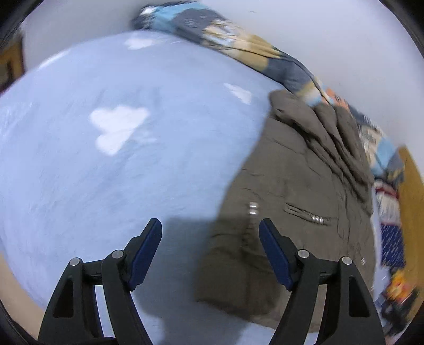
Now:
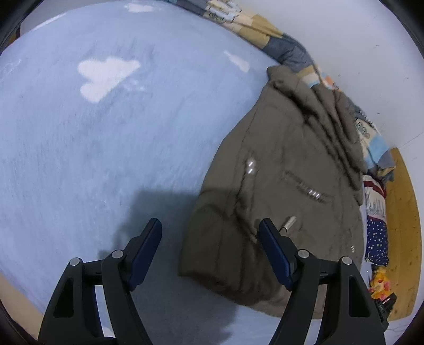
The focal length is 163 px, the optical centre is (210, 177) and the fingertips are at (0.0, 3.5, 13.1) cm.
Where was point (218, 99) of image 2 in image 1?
[223, 140]
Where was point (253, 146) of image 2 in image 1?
[255, 186]
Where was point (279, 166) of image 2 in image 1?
[281, 200]
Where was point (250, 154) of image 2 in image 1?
[253, 195]
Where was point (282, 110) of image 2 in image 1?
[283, 142]
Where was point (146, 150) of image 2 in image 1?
[163, 200]
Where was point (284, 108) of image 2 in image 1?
[285, 140]
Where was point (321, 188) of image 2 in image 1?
[324, 212]
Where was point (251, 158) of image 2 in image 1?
[254, 199]
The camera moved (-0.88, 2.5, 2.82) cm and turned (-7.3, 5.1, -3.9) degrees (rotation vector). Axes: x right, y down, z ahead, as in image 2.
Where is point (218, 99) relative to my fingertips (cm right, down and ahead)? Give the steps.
Match in image 1: (223, 140)
Lens distortion: too large to triangulate
Estimated depth ≈ 22.3 cm
Right of the camera ≈ 1.1 cm
Down from the camera ≈ -11.6 cm
Offset = (right, down, depth) - fingertips = (1.1, -11.6, 22.3) - (0.0, 3.5, 13.1) = (1.1, -15.1, 9.2) cm
Between the fingers? no
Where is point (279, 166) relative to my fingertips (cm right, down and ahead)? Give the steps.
Match in image 1: (281, 200)
Lens distortion: too large to triangulate
Estimated depth ≈ 18.9 cm
Right of the camera ≈ 8.5 cm
Down from the camera ≈ -1.4 cm
Offset = (right, down, depth) - fingertips = (8.5, -1.4, 18.9) - (0.0, 3.5, 13.1) = (8.5, -4.9, 5.8) cm
Between the fingers? no
